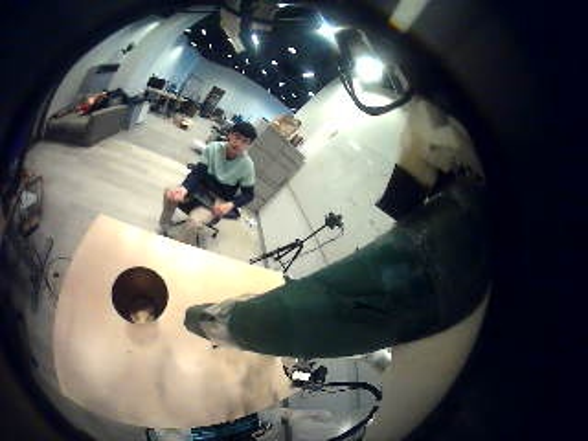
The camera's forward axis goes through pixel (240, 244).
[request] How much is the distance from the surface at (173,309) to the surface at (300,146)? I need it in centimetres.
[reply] Roughly 249.5 centimetres.
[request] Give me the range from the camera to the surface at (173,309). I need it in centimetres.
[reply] I'd say 43.6 centimetres.
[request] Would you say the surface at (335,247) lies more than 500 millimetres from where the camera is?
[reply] yes
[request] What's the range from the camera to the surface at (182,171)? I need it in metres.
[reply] Roughly 2.051 metres from the viewpoint.
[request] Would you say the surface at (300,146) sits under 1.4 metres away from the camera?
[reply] no
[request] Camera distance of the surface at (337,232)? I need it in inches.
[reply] Close to 49.2 inches.
